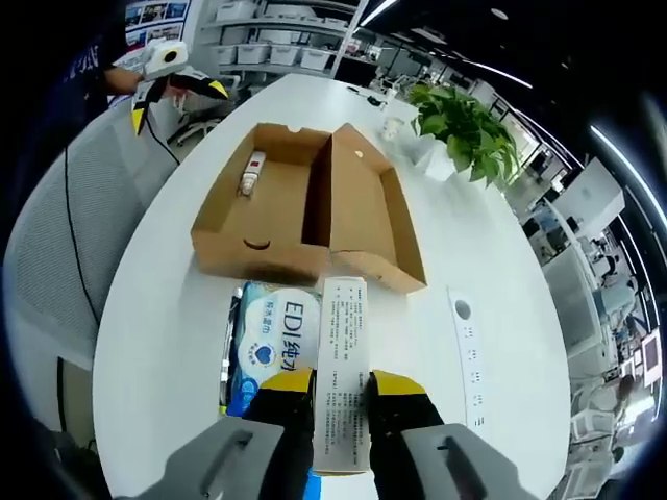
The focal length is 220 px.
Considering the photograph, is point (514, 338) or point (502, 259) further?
point (502, 259)

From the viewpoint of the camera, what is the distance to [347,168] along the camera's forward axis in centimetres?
34.4

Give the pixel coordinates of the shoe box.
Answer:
(313, 203)

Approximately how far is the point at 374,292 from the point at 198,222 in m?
0.25

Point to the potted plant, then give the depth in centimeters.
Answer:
(464, 126), 41.5 centimeters

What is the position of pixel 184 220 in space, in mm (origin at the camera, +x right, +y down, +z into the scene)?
(-256, -77, 280)

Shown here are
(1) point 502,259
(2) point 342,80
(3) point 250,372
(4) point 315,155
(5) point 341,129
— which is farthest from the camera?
(2) point 342,80

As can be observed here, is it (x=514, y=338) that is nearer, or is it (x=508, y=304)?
(x=514, y=338)

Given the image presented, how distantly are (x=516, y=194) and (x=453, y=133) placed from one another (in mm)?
5114

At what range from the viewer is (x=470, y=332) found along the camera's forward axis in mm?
341

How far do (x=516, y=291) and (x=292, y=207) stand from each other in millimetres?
592

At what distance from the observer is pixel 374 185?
423 mm

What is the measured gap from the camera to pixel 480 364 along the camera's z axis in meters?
0.31

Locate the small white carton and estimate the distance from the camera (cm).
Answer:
[342,375], 9.9 cm

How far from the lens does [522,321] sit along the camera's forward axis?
16.26 inches

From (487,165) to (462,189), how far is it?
23.0cm

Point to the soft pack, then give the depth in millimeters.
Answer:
(272,339), 181 millimeters

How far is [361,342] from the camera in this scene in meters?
0.11

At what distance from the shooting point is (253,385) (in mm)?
158

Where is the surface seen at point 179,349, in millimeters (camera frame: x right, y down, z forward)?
(-195, 97, 195)

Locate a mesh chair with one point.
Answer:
(73, 208)

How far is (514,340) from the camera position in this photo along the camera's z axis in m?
0.37
